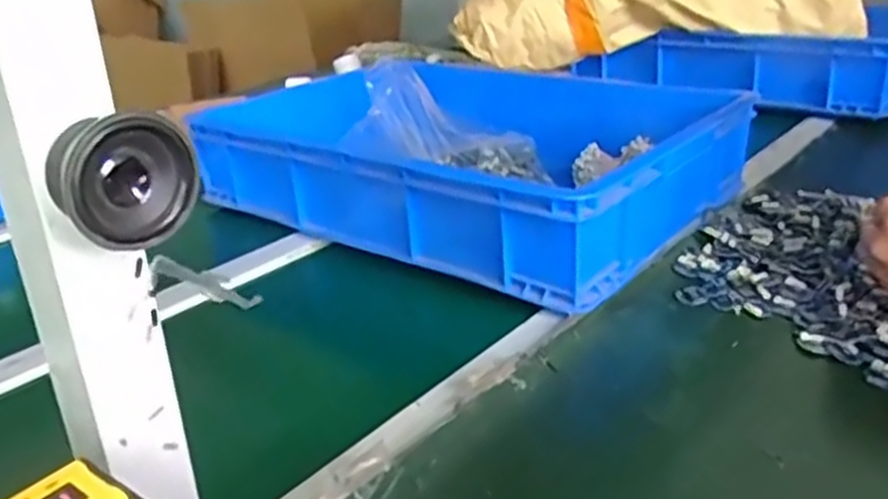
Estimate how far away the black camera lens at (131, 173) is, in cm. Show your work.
Endpoints: (46, 184), (200, 184)
True size ≈ 6.2 cm
Apparent size = 200 - 46 = 154 px
Focal length ≈ 760 px
Depth = focal length · true size / apparent size = 760 · 6.2 / 154 = 30.6 cm
